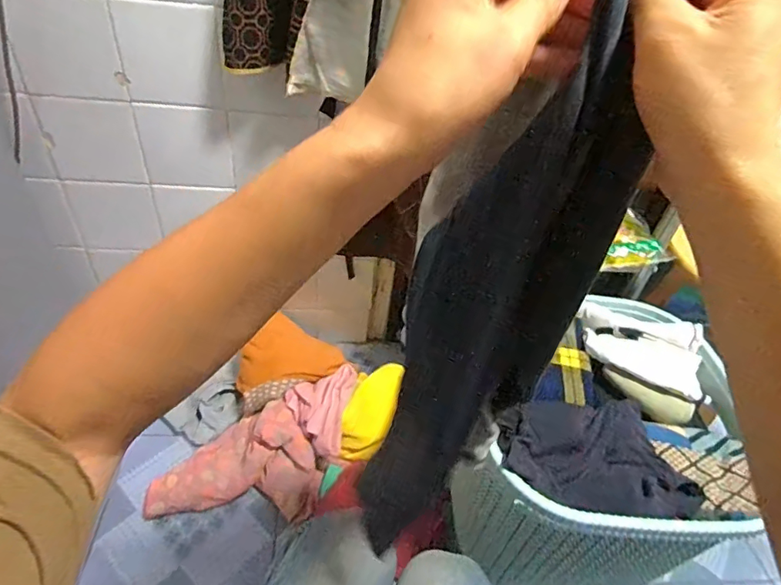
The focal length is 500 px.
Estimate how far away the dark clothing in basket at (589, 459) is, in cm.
67.2
